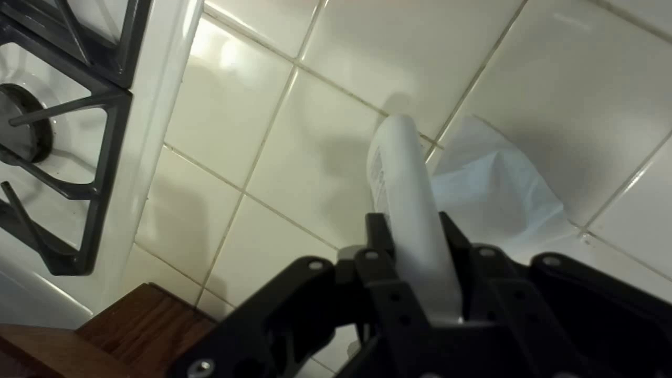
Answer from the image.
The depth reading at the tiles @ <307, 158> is 29.2 centimetres.
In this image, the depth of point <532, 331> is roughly 8.4 centimetres.
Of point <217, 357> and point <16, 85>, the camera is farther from point <16, 85>.
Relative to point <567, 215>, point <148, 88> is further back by 7.7 centimetres.
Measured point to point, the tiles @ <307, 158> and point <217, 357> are 21.7 centimetres apart.
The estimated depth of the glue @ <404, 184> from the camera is 15.9 centimetres.
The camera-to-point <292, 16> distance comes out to 26.2 centimetres.
